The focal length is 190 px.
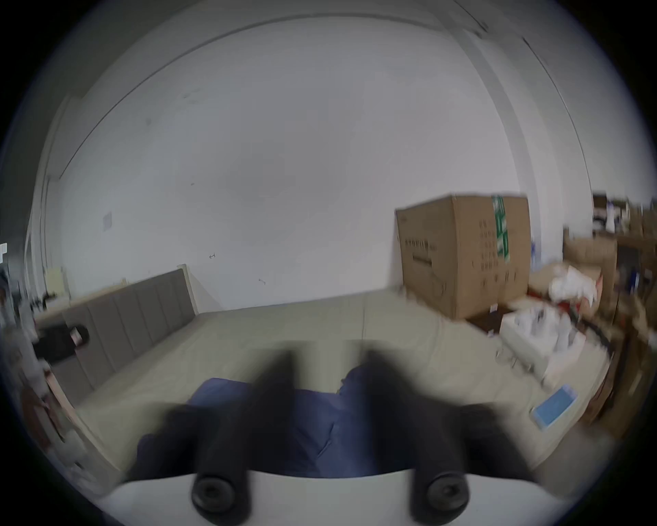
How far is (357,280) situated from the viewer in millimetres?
1235

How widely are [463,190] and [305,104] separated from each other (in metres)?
1.291

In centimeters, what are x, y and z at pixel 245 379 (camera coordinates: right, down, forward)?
(-26.3, 36.8, 51.0)

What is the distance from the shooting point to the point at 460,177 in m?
1.136

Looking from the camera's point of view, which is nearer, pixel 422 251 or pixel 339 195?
pixel 422 251

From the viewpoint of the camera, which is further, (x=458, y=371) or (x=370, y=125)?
(x=370, y=125)

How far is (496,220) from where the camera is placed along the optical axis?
58.8 cm

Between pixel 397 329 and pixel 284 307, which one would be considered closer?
pixel 397 329

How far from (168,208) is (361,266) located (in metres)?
1.500

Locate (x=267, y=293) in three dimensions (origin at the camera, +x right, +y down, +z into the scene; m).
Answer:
(-0.403, 0.198, 1.228)

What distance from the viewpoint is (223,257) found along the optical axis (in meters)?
1.183

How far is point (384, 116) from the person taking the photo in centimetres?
105.8

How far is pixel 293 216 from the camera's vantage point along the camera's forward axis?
3.807ft

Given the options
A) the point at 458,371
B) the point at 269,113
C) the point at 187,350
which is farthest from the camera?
the point at 269,113

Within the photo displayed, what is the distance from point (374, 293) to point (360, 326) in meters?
0.409

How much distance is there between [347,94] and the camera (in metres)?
1.022

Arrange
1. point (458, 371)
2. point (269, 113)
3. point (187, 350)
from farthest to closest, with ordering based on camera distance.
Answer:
1. point (269, 113)
2. point (187, 350)
3. point (458, 371)

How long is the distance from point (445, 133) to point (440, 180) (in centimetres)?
42.2

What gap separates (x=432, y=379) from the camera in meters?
0.410

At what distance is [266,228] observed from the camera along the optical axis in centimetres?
116.5

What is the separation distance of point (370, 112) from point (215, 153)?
110.8cm

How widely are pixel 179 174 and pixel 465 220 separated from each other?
176.8 centimetres

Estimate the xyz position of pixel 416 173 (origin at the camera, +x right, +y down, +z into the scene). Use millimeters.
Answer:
(591, -600, 1131)
